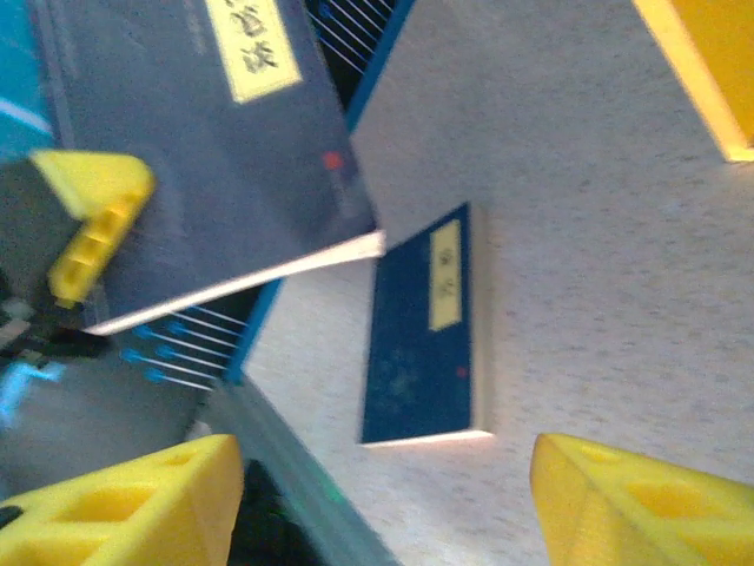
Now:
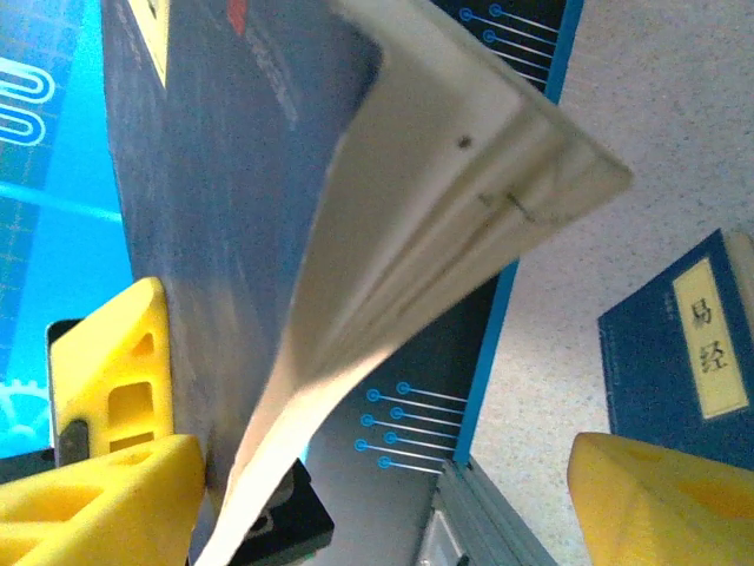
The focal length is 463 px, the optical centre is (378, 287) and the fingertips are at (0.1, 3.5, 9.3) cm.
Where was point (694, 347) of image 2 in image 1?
[435, 281]
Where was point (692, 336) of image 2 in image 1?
[435, 273]
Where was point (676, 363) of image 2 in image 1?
[422, 292]
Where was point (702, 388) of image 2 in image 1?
[435, 309]
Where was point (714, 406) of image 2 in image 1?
[439, 321]
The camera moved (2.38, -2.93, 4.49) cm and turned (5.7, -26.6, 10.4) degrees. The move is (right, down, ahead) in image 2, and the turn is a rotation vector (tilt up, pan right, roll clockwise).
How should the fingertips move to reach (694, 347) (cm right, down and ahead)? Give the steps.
Match in image 1: (435, 281)
Lens distortion: small
With the camera's turn undone = (435, 281) rotated by (-5.7, 26.6, -10.4) degrees = (687, 296)
Parallax in y = 296 - 347 = -51 px
Pixels from centre = 296 - 287 = 9 px
Depth = (focal length * move down - pixels from centre * move ahead) / parallax = (463 * (-2.93) - 9 * 4.49) / (-51) = (-1356.59 - 40.41) / (-51) = -1397 / (-51) = 27.4 cm
Right of the camera ~ 18.9 cm
Down from the camera ~ 3.6 cm
Offset = (right, down, depth) - fingertips = (18.9, 3.6, 27.4) - (0.1, 3.5, 9.3) = (18.8, 0.1, 18.1) cm
Between the fingers? no
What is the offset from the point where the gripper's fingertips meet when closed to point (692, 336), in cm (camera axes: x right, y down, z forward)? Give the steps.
Match in image 1: (435, 273)
Lens distortion: small
With the camera's turn undone = (435, 273) rotated by (-5.7, 26.6, -10.4) degrees = (685, 287)
Parallax in y = 287 - 336 = -49 px
Pixels from centre = 287 - 287 = 0 px
Depth = (focal length * move down - pixels from centre * move ahead) / parallax = (463 * (-2.93) - 0 * 4.49) / (-49) = (-1356.59 - 0) / (-49) = -1356.59 / (-49) = 27.7 cm
Right of the camera ~ 19.0 cm
Down from the camera ~ 3.0 cm
Offset = (right, down, depth) - fingertips = (19.0, 3.0, 27.7) - (0.1, 3.5, 9.3) = (18.9, -0.5, 18.4) cm
Between the fingers? no
